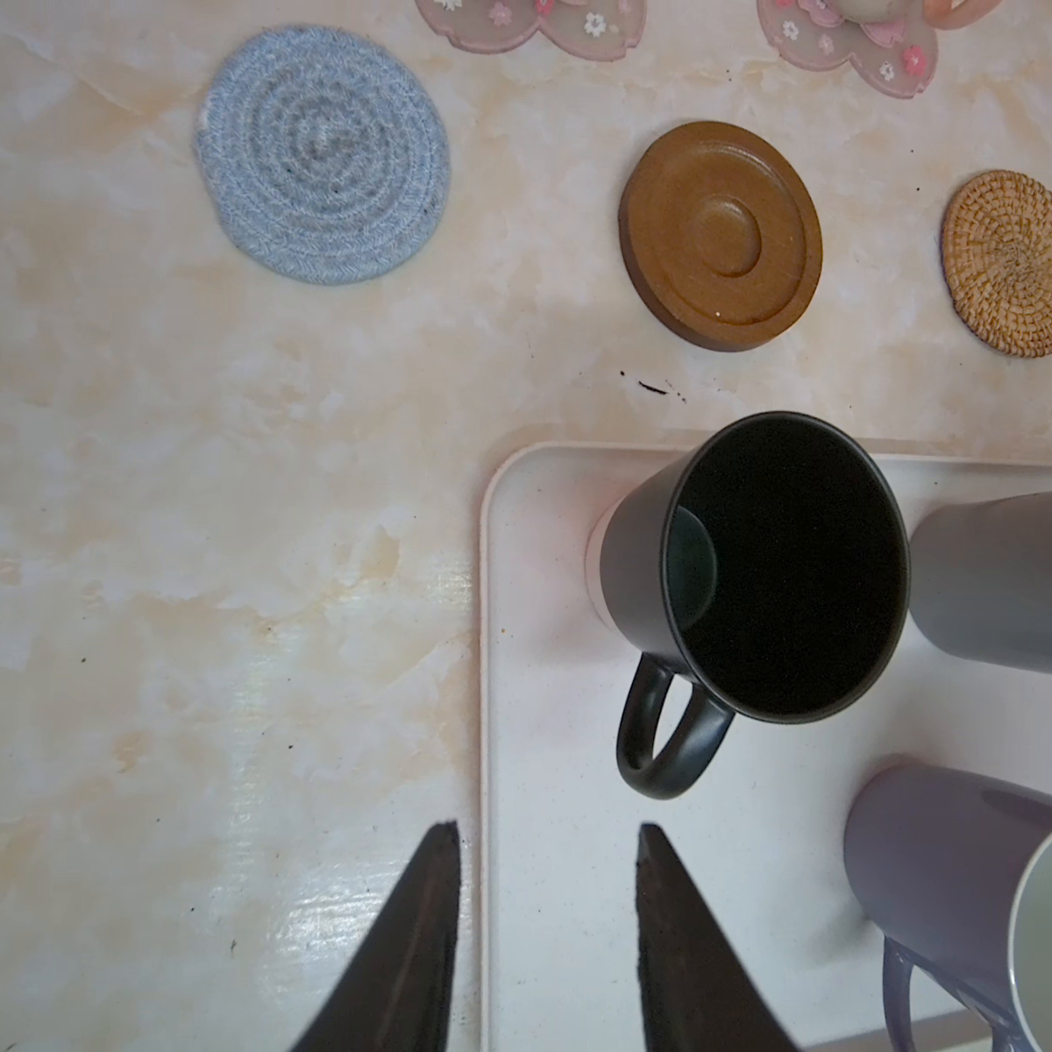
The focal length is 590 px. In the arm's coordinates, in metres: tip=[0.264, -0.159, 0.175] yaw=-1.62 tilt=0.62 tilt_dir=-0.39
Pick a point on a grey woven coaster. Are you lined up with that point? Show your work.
Grey woven coaster: at (323, 154)
Where the gripper would land if lowered straight down: (451, 689)
Offset right in the picture ≈ -0.060 m
Offset up in the picture ≈ 0.216 m
Picture right, in the arm's axes = (cos(yaw), sin(yaw)) = (cos(-1.62), sin(-1.62)) = (-0.049, -0.999)
Picture up, in the arm's axes = (-sin(yaw), cos(yaw)) = (0.999, -0.049)
Move = offset right × picture right + offset up × picture up = -0.060 × (-0.049, -0.999) + 0.216 × (0.999, -0.049) = (0.219, 0.049) m
Goal = tip + move = (0.264, -0.159) + (0.219, 0.049) = (0.483, -0.110) m
Length of the move = √(0.219² + 0.049²) = 0.224 m
Lined up (within 0.02 m)? 0.224 ≥ 0.02, so no
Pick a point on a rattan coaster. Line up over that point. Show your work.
Rattan coaster: at (1015, 259)
Where the gripper would land if lowered straight down: (451, 689)
Offset right in the picture ≈ 0.328 m
Offset up in the picture ≈ 0.219 m
Picture right, in the arm's axes = (cos(yaw), sin(yaw)) = (cos(-1.62), sin(-1.62)) = (-0.049, -0.999)
Picture up, in the arm's axes = (-sin(yaw), cos(yaw)) = (0.999, -0.049)
Move = offset right × picture right + offset up × picture up = 0.328 × (-0.049, -0.999) + 0.219 × (0.999, -0.049) = (0.203, -0.338) m
Goal = tip + move = (0.264, -0.159) + (0.203, -0.338) = (0.467, -0.497) m
Length of the move = √(0.203² + (-0.338)²) = 0.394 m
Already lined up (within 0.02 m)? 0.394 ≥ 0.02, so no
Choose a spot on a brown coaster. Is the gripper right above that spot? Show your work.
Brown coaster: at (719, 233)
Where the gripper would land if lowered straight down: (451, 689)
Offset right in the picture ≈ 0.132 m
Offset up in the picture ≈ 0.208 m
Picture right, in the arm's axes = (cos(yaw), sin(yaw)) = (cos(-1.62), sin(-1.62)) = (-0.049, -0.999)
Picture up, in the arm's axes = (-sin(yaw), cos(yaw)) = (0.999, -0.049)
Move = offset right × picture right + offset up × picture up = 0.132 × (-0.049, -0.999) + 0.208 × (0.999, -0.049) = (0.201, -0.142) m
Goal = tip + move = (0.264, -0.159) + (0.201, -0.142) = (0.465, -0.301) m
Length of the move = √(0.201² + (-0.142)²) = 0.246 m
Lined up (within 0.02 m)? 0.246 ≥ 0.02, so no
